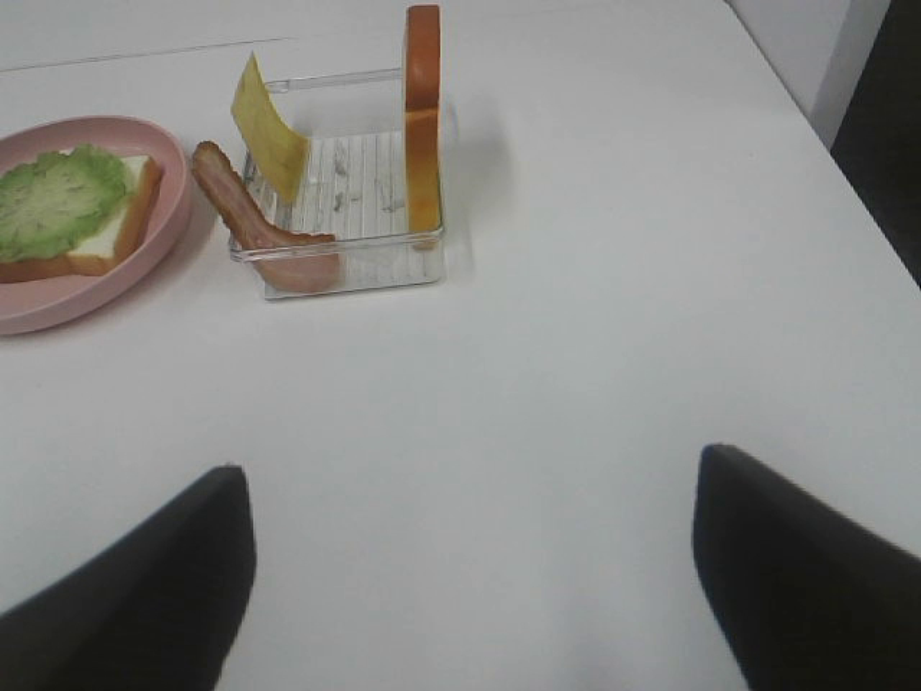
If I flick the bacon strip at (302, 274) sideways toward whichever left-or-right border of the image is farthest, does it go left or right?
right
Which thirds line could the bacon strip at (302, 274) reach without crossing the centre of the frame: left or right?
left
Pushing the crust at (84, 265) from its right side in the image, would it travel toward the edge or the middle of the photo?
the edge
